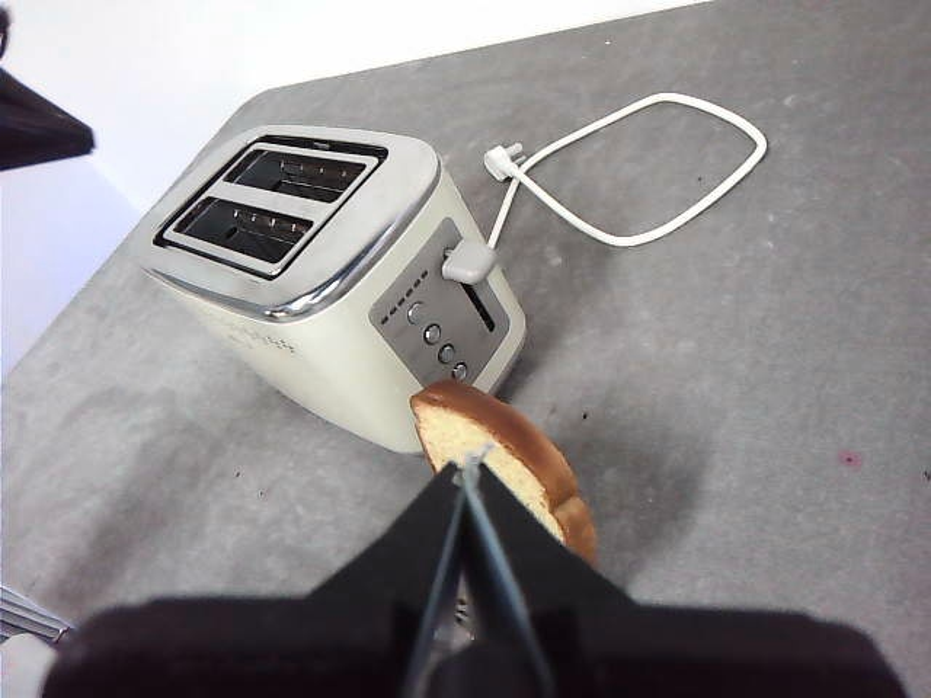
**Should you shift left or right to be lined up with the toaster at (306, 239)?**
left

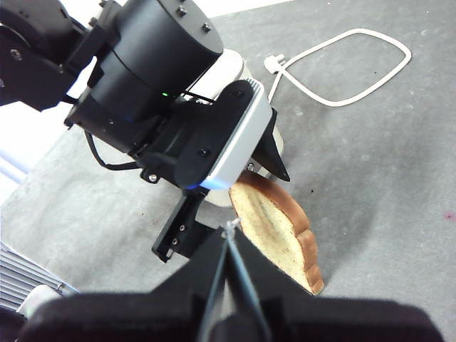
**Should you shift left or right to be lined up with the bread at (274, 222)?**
right

